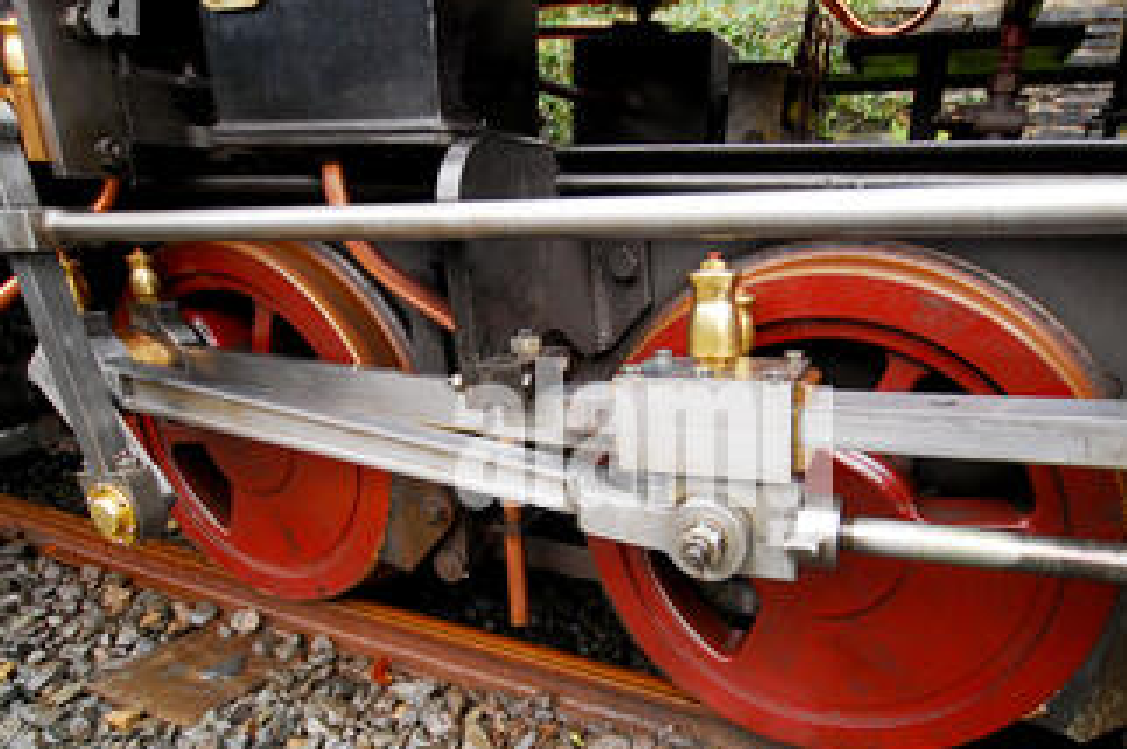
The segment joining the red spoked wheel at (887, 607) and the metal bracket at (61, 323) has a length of 119 centimeters.
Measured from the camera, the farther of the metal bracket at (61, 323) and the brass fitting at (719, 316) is the metal bracket.
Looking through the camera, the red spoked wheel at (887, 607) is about 127 centimeters away.
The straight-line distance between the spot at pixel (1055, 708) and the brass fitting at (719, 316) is 72 centimeters.
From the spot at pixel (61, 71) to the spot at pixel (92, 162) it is 11 centimeters.
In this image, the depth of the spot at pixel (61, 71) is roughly 126 centimeters.
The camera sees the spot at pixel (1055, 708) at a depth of 124 centimeters.
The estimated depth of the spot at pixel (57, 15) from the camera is 125 centimeters.
